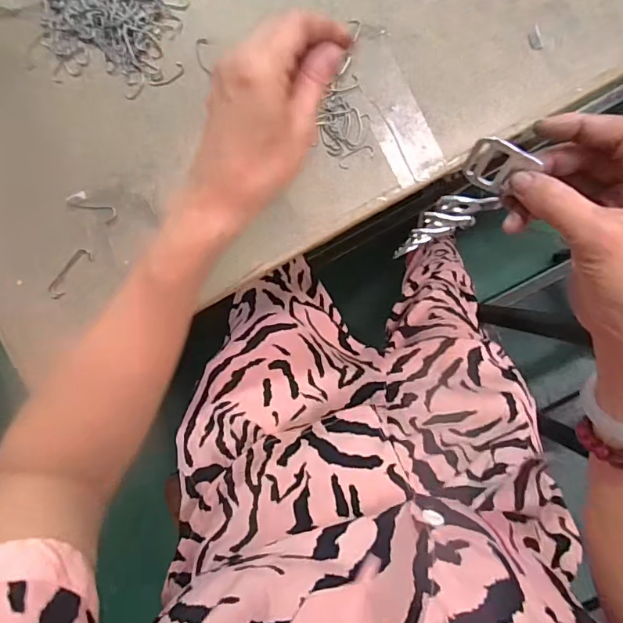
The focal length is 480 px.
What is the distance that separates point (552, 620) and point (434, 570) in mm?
80

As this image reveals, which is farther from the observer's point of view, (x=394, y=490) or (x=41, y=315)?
(x=41, y=315)

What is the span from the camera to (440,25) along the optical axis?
396 millimetres

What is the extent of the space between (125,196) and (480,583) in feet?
1.234

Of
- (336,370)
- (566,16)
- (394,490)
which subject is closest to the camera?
(394,490)

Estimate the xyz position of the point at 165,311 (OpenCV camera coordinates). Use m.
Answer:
(-0.084, -0.001, 0.274)

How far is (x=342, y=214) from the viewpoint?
0.406 m

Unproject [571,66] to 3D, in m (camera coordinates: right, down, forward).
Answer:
(0.225, -0.213, 0.397)

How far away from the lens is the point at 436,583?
21.6cm

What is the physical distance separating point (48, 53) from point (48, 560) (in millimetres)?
406

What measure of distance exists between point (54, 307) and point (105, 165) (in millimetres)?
133

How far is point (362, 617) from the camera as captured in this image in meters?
0.233

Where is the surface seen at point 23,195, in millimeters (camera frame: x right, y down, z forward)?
(-252, -104, 409)

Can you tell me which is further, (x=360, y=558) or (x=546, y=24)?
(x=546, y=24)

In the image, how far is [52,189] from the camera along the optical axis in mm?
409

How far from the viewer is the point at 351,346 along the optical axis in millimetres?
602

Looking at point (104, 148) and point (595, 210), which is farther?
point (104, 148)

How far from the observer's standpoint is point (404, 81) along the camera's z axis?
0.399 metres

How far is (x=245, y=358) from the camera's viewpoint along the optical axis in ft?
1.744

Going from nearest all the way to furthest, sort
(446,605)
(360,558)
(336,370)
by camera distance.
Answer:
(446,605) < (360,558) < (336,370)

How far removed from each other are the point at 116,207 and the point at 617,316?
378mm

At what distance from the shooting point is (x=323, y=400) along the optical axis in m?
0.494

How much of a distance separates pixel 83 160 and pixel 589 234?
1.291 feet
